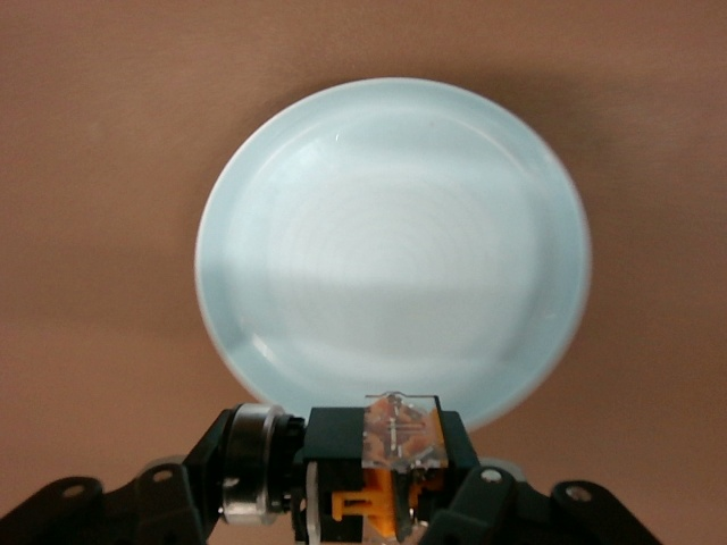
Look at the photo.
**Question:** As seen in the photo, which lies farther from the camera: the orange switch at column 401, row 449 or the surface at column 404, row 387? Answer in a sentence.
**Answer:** That would be the surface at column 404, row 387.

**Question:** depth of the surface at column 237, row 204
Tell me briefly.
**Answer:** Around 20.4 cm.

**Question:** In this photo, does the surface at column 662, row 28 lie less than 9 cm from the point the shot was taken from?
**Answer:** no

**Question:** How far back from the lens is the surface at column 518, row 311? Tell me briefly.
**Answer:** About 22.9 cm from the camera.

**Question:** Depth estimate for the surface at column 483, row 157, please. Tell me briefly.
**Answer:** 20.2 cm, roughly.

